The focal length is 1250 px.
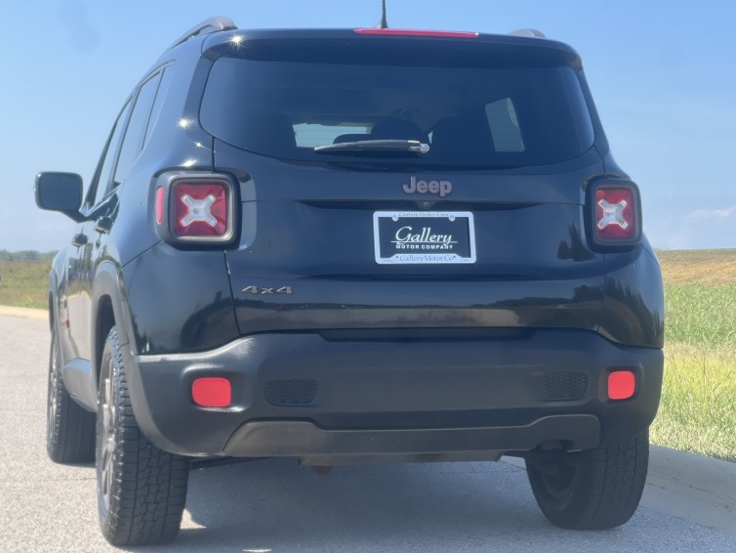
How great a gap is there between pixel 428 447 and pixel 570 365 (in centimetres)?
59

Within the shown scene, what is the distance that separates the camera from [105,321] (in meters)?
5.25

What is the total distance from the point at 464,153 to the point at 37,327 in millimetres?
16902

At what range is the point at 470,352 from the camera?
4382 mm

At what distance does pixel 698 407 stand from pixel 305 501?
137 inches

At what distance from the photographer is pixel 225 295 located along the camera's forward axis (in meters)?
4.28

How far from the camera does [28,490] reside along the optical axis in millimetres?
6304

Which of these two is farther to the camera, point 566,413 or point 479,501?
point 479,501

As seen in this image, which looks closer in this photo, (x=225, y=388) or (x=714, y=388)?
(x=225, y=388)

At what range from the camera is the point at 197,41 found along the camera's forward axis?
16.0 feet

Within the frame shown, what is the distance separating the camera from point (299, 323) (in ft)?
14.0

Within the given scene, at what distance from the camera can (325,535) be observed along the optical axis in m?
5.26

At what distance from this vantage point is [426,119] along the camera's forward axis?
4.67 meters

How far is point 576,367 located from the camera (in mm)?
4490

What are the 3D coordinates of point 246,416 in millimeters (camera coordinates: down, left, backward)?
(484, 420, -4323)

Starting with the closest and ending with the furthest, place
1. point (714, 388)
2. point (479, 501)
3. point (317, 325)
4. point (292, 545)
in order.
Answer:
point (317, 325)
point (292, 545)
point (479, 501)
point (714, 388)

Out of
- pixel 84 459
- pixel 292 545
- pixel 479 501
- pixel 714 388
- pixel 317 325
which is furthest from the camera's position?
pixel 714 388

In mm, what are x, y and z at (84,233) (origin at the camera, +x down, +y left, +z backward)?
(-206, 1377, -6061)

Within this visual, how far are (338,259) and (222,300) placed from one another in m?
0.43

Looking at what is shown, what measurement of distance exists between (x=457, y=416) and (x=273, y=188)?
1036 millimetres

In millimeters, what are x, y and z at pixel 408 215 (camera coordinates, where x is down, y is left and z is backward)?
(-217, -144, -4446)

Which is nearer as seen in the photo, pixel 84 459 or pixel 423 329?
pixel 423 329

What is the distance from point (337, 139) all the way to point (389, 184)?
282 millimetres
